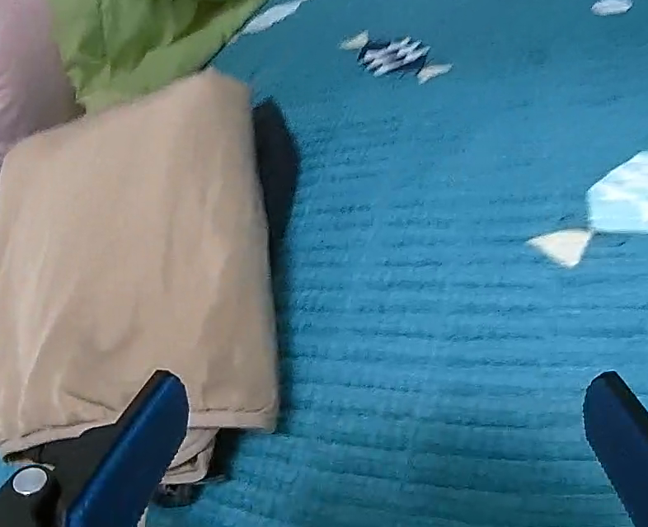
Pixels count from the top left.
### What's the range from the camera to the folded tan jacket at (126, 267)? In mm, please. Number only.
293

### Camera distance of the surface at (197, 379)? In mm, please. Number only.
262

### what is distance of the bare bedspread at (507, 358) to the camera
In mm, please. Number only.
274

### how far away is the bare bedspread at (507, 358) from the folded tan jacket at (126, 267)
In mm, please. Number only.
230

